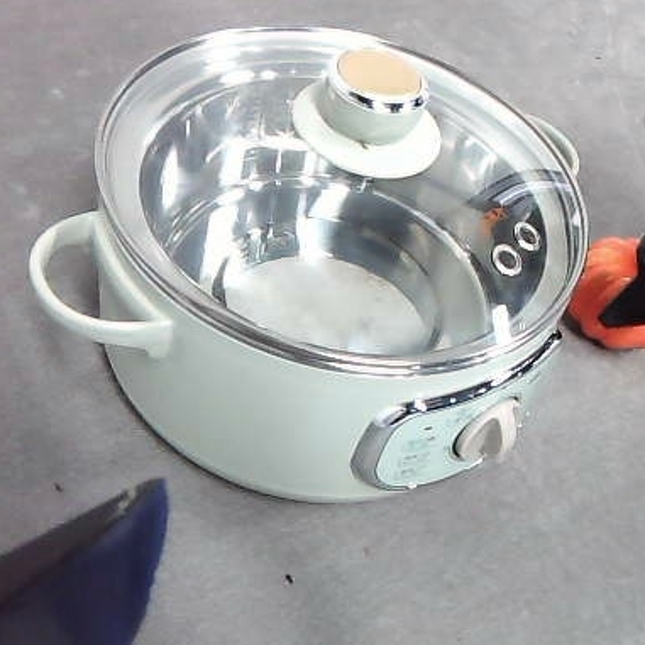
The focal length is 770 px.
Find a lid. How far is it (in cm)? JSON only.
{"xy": [342, 203], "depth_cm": 49.6}
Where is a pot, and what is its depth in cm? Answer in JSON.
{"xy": [336, 237], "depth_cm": 51.0}
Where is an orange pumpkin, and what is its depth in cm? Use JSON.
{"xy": [610, 271], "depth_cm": 51.5}
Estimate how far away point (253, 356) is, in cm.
31.4
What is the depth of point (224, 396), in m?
0.34
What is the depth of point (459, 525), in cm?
43.4
